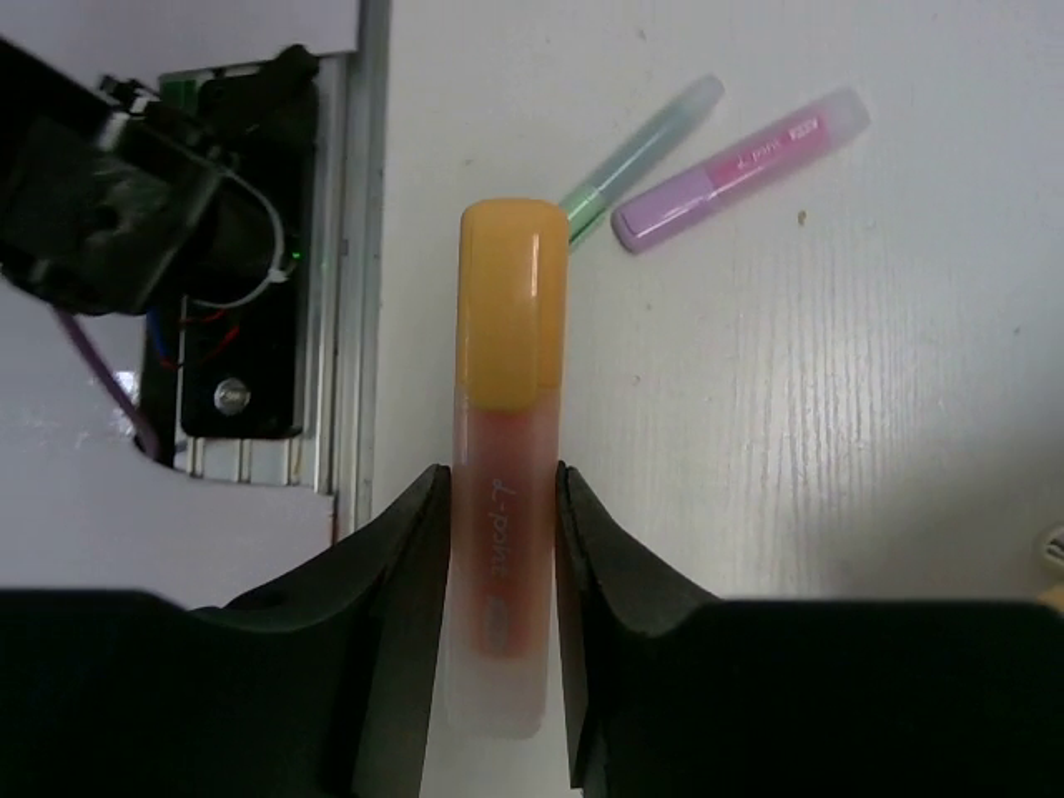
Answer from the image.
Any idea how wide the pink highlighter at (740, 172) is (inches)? About 0.9 inches.
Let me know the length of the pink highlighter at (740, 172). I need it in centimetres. I'd say 12.1 centimetres.
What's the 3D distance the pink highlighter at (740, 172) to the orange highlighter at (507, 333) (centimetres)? They're about 20.8 centimetres apart.
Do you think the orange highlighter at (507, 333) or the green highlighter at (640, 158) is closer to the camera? The orange highlighter, by the look of it.
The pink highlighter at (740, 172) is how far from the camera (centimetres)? Around 29.1 centimetres.
